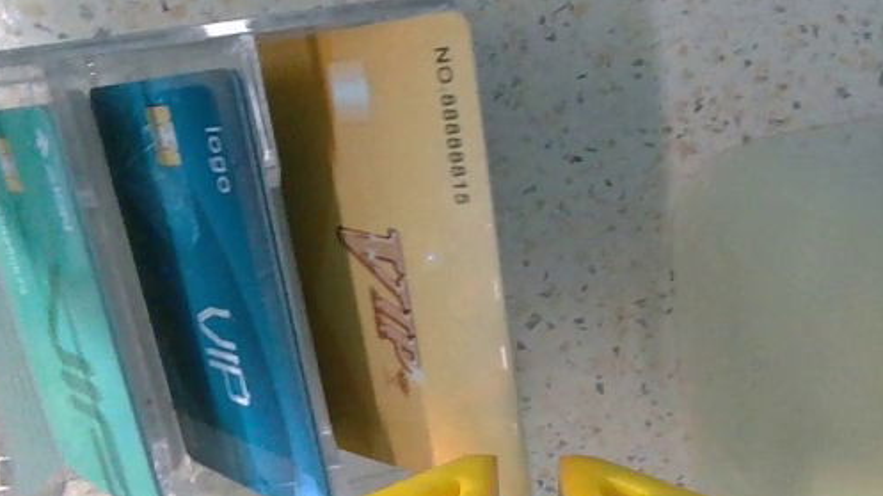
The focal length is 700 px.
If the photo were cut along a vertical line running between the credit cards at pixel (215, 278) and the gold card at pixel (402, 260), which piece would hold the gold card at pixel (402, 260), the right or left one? Right
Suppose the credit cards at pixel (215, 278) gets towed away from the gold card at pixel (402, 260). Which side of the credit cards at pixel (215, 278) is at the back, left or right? Right
